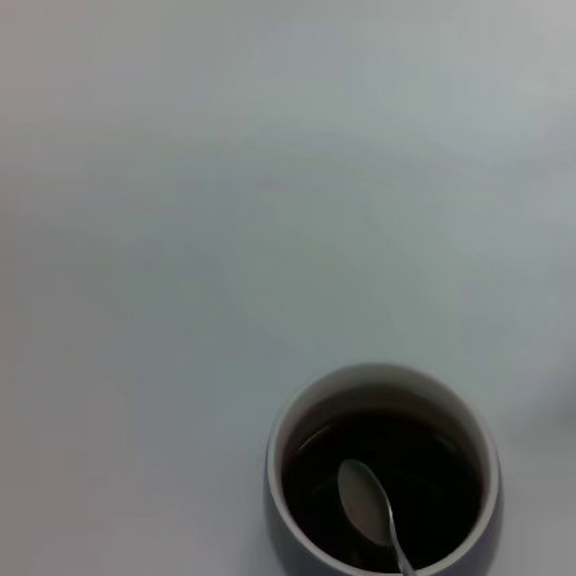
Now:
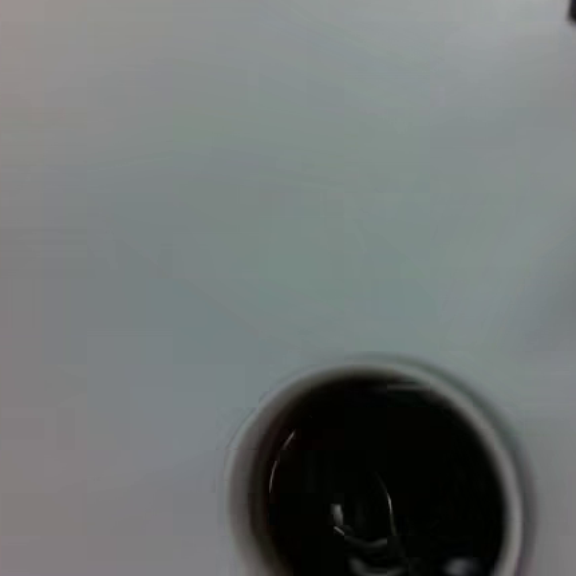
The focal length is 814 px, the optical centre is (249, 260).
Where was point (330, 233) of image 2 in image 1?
[380, 335]
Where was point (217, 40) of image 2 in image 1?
[328, 178]
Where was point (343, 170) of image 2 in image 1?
[402, 292]
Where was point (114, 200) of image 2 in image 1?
[216, 266]
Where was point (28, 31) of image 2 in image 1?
[185, 134]
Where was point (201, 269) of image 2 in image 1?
[271, 335]
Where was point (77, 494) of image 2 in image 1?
[118, 481]
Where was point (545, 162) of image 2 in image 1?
[559, 328]
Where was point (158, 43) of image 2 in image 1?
[283, 168]
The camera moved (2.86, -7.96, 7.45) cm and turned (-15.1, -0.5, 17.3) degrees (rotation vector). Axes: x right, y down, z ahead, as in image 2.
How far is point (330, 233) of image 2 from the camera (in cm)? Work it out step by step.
In image 1: (380, 335)
Lens distortion: small
With the camera's turn undone = (380, 335) rotated by (15.1, 0.5, -17.3) degrees = (373, 77)
Parallax in y = 77 − 233 = -156 px
Pixels from centre = 77 − 260 = -183 px
Depth = (focal length × move down − pixels from centre × move ahead) ÷ parallax = (814 × (-7.96) − (-183) × 7.45) ÷ (-156) = (-6479.44 − (-1363.35)) ÷ (-156) = -5116.09 ÷ (-156) = 32.8 cm
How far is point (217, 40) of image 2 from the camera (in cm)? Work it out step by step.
In image 1: (328, 178)
Lens distortion: small
With the camera's turn undone = (328, 178) rotated by (15.1, 0.5, -17.3) degrees = (277, -70)
Parallax in y = -70 − 40 = -110 px
Pixels from centre = -70 − 260 = -330 px
Depth = (focal length × move down − pixels from centre × move ahead) ÷ parallax = (814 × (-7.96) − (-330) × 7.45) ÷ (-110) = (-6479.44 − (-2458.5)) ÷ (-110) = -4020.94 ÷ (-110) = 36.6 cm
